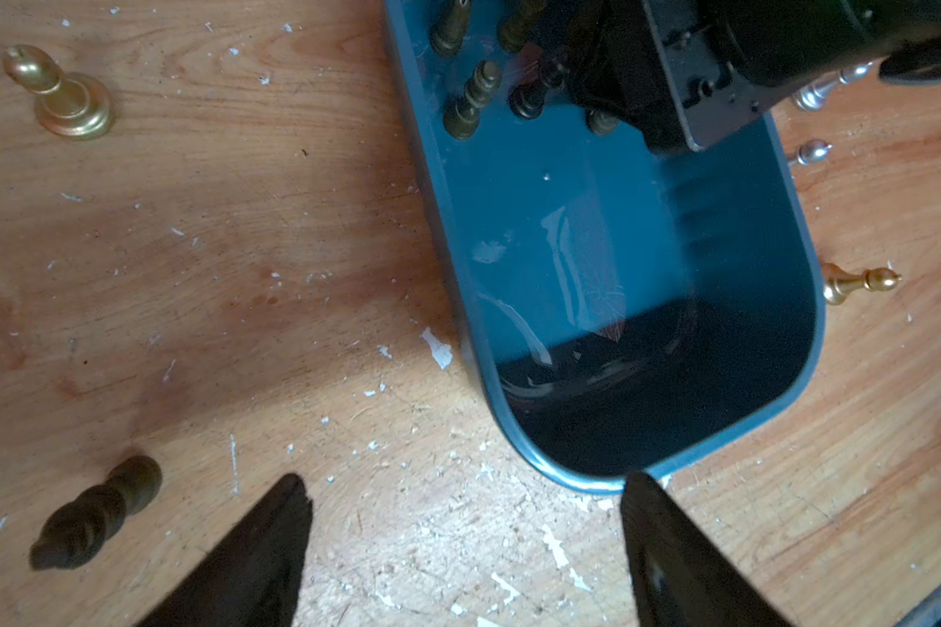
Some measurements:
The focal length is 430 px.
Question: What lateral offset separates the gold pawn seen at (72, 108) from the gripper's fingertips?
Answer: Roughly 0.147 metres left.

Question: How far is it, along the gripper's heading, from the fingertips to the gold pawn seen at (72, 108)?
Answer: Around 0.106 metres to go.

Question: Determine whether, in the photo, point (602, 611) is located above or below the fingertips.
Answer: In the photo, point (602, 611) is below the fingertips.

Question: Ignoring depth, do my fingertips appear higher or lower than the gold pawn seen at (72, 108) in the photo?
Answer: In the photo, the fingertips appear lower than the gold pawn seen at (72, 108).

